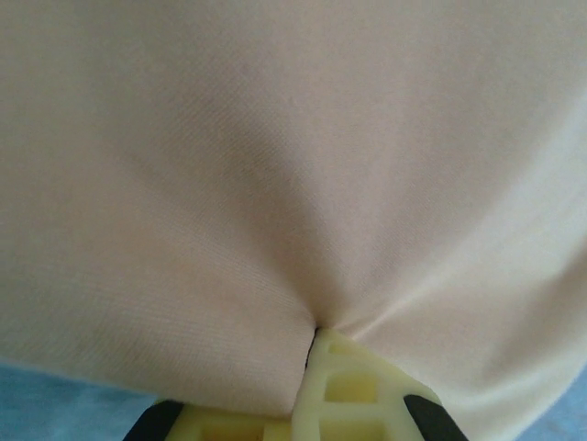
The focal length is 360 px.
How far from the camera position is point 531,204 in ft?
0.479

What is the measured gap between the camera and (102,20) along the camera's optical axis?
2.52 inches

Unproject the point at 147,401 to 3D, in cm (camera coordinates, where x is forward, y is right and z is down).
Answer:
(8.7, -3.4, 4.4)

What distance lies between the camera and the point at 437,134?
103 millimetres

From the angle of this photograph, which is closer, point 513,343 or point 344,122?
point 344,122

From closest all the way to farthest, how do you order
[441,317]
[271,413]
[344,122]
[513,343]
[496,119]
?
[271,413] < [344,122] < [496,119] < [441,317] < [513,343]

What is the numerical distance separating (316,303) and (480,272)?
0.089 meters

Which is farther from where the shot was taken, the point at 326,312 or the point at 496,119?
the point at 496,119

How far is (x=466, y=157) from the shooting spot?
112 mm

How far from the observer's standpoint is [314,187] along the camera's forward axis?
0.086 metres

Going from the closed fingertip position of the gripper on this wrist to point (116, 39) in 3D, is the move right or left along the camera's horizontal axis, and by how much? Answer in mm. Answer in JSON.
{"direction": "left", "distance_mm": 33}

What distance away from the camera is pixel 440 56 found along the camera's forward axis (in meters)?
0.097

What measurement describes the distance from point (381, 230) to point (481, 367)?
0.329 feet

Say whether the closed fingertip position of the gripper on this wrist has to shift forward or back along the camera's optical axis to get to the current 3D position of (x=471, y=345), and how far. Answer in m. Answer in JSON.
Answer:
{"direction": "forward", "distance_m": 0.056}

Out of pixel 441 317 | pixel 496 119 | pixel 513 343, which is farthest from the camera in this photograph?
pixel 513 343

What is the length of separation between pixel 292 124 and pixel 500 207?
9.5 centimetres

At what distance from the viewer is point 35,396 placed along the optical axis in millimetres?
77

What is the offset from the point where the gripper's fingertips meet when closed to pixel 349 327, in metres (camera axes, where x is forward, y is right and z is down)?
(0.005, 0.015, -0.006)

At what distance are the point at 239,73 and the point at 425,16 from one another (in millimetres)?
53

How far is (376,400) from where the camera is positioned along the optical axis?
0.217ft

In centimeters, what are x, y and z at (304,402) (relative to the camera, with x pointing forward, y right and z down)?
(6.2, 0.3, 3.1)

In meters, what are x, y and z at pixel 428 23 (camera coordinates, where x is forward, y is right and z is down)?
(0.092, 0.036, -0.051)

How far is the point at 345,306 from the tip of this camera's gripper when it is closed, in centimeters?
1.8

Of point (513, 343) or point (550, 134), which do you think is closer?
point (550, 134)

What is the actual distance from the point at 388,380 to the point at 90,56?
0.268 feet

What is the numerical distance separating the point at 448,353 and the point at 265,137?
116 millimetres

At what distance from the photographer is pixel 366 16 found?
8.3cm
